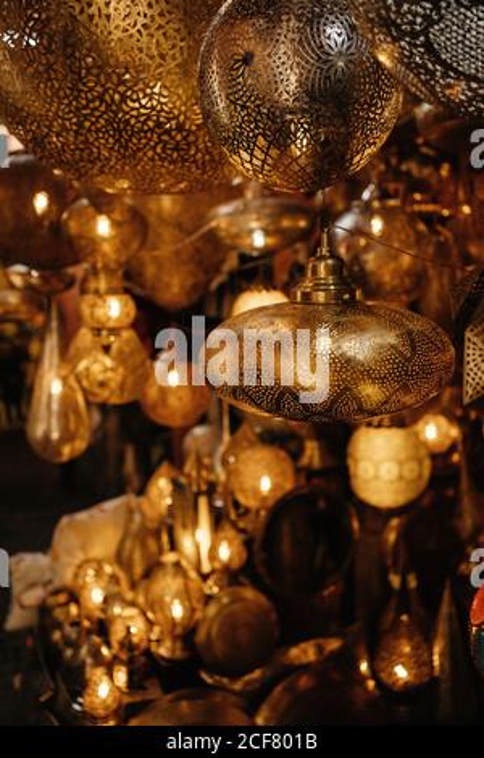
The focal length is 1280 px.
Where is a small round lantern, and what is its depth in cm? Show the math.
Location: (388, 466)
Opposite edges: (350, 439), (423, 491)
Size in the image = √((423 − 350)² + (491 − 439)²) = 90 px
Physical size ≈ 18.3 cm
Depth = focal length × physical size / size in the image = 1280 × 18.3 / 90 = 260.3 cm
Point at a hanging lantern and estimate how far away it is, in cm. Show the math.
Location: (329, 355)
Opposite edges: (207, 352), (452, 355)
Size in the image = √((452 − 207)² + (355 − 352)²) = 245 px
Physical size ≈ 34.4 cm
Depth = focal length × physical size / size in the image = 1280 × 34.4 / 245 = 179.7 cm
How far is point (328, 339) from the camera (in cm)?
178.2
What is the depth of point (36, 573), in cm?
325.0
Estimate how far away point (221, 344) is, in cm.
187.6
